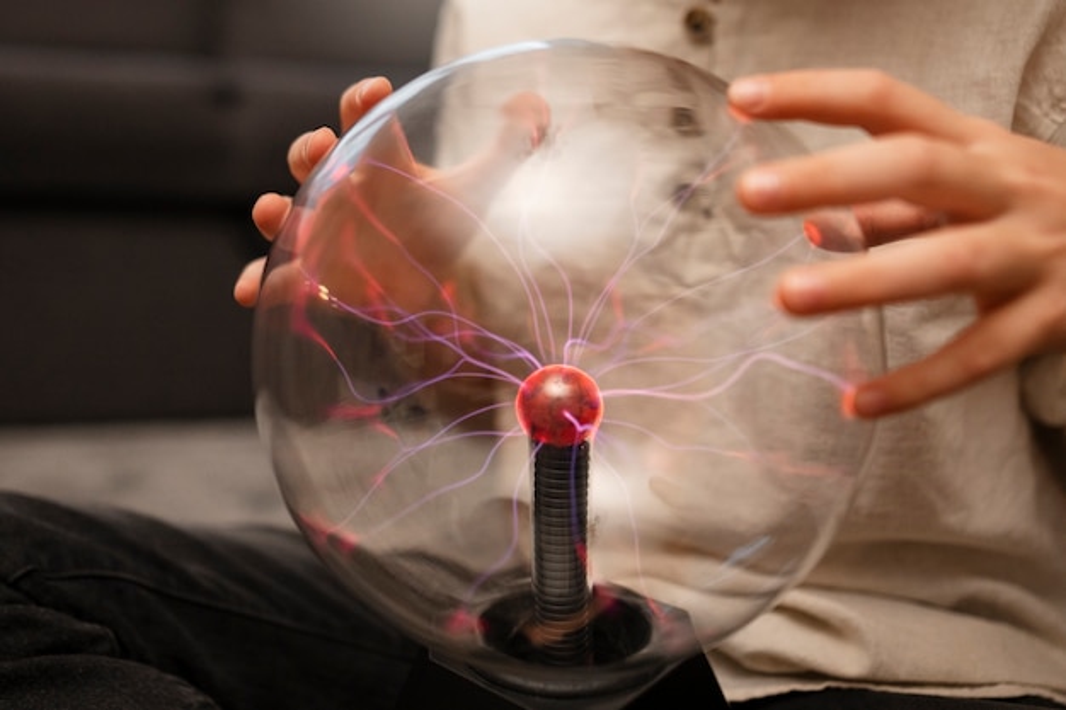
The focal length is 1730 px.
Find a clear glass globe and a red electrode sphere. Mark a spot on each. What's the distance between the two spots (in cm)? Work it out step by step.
Clear glass globe: pixel (555, 370), depth ≈ 55.5 cm
Red electrode sphere: pixel (559, 406), depth ≈ 54.3 cm
Gap in the image plane ≈ 1.1 cm
Depth gap = 55.5 - 54.3 = 1.2 cm
Total distance = √(gap in the image plane² + depth gap²) = √(1.1² + 1.2²) = 1.6 cm
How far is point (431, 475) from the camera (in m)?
0.57
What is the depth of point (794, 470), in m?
0.56
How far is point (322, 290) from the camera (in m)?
0.58
